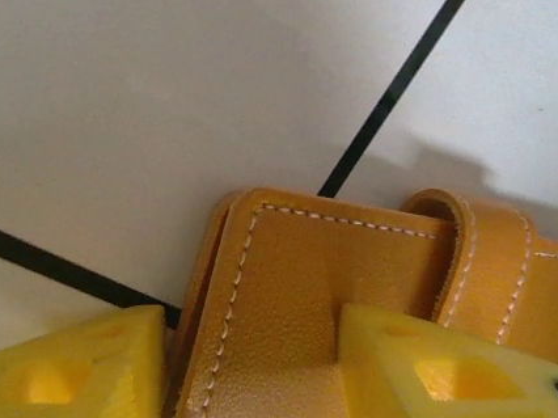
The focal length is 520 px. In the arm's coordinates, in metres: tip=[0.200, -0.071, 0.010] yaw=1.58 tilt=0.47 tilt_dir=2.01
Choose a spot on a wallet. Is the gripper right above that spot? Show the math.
Wallet: at (311, 279)
Going straight down, the gripper lands at: (250, 326)
Gap right in the picture ≈ 0.007 m
Gap up in the picture ≈ 0.012 m
Picture right, in the arm's axes = (cos(yaw), sin(yaw)) = (cos(1.58), sin(1.58)) = (-0.009, 1.000)
Picture up, in the arm's axes = (-sin(yaw), cos(yaw)) = (-1.000, -0.009)
Move = gap right × picture right + gap up × picture up = 0.007 × (-0.009, 1.000) + 0.012 × (-1.000, -0.009) = (-0.012, 0.007) m
Goal = tip + move = (0.200, -0.071) + (-0.012, 0.007) = (0.188, -0.064) m
Distance to move = √((-0.012)² + 0.007²) = 0.014 m
Lined up (within 0.02 m)? 0.014 < 0.02, so yes
